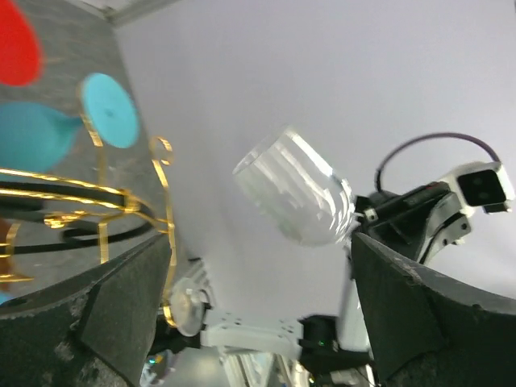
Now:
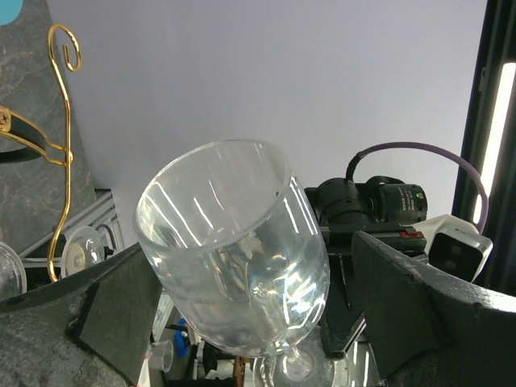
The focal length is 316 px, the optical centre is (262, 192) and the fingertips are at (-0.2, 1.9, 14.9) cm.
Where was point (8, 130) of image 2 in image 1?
[137, 210]
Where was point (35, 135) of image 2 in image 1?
[150, 212]
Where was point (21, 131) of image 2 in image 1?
[145, 207]
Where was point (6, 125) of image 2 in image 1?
[136, 207]
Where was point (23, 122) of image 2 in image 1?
[143, 205]
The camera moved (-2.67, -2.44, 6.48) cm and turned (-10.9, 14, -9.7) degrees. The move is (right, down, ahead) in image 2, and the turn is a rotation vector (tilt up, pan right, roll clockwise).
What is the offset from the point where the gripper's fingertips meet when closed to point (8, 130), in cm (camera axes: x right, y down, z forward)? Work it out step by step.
Match in image 1: (137, 210)
Lens distortion: small, but the parallax is too slight for a reliable depth
Estimated depth ≈ 19.6 cm
Right of the camera ≈ -16.0 cm
Down from the camera ≈ -4.0 cm
From the fingertips = (right, down, depth) - fingertips = (-16.0, -4.0, 19.6) - (-0.2, 1.9, 14.9) = (-15.8, -5.9, 4.7) cm
Between the fingers? no
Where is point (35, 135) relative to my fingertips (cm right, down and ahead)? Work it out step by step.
Match in image 1: (150, 212)
Lens distortion: small, but the parallax is too slight for a reliable depth
Estimated depth ≈ 22.9 cm
Right of the camera ≈ -16.7 cm
Down from the camera ≈ -4.2 cm
From the fingertips = (right, down, depth) - fingertips = (-16.7, -4.2, 22.9) - (-0.2, 1.9, 14.9) = (-16.5, -6.1, 8.0) cm
Between the fingers? no
